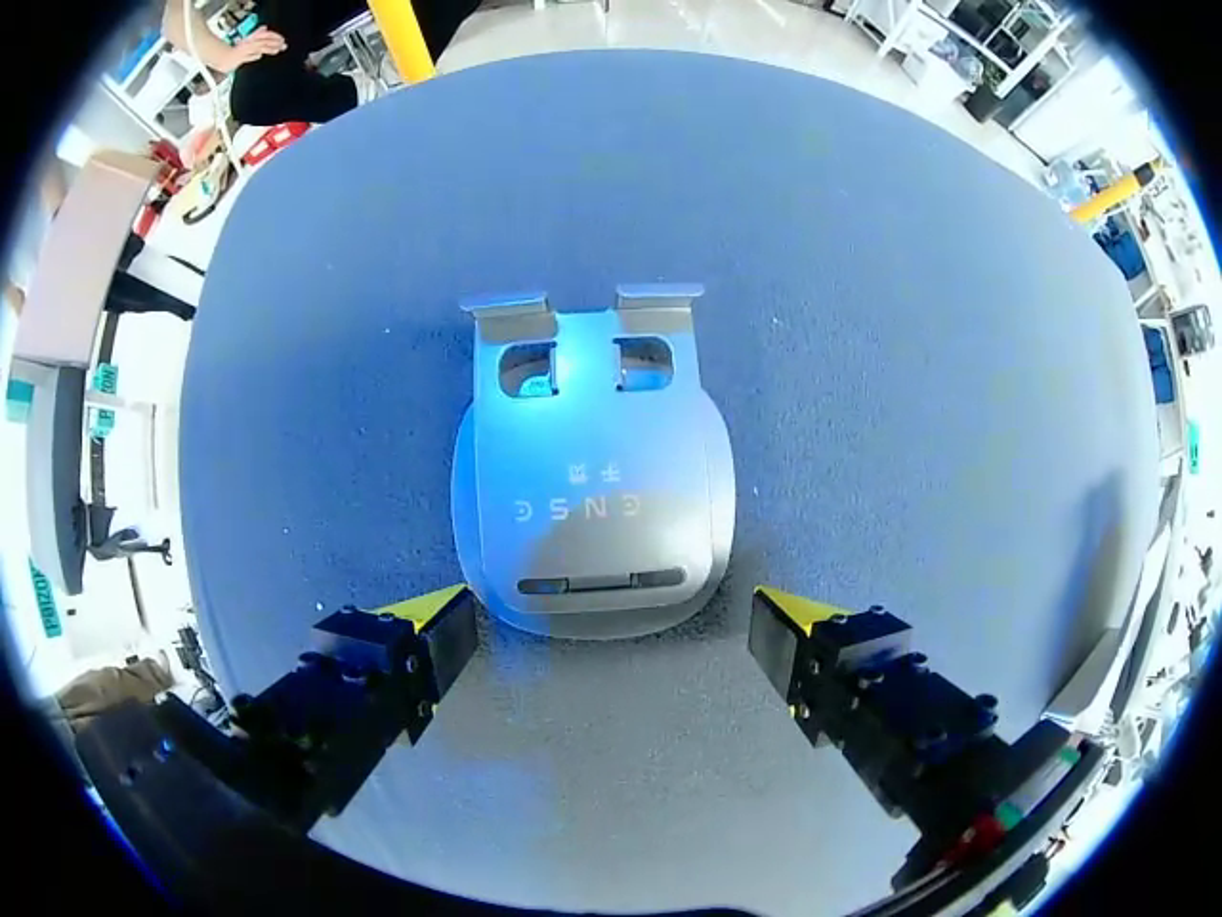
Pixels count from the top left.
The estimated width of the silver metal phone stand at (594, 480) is 8.3 centimetres.
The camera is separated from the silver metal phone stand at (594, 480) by 9.8 centimetres.
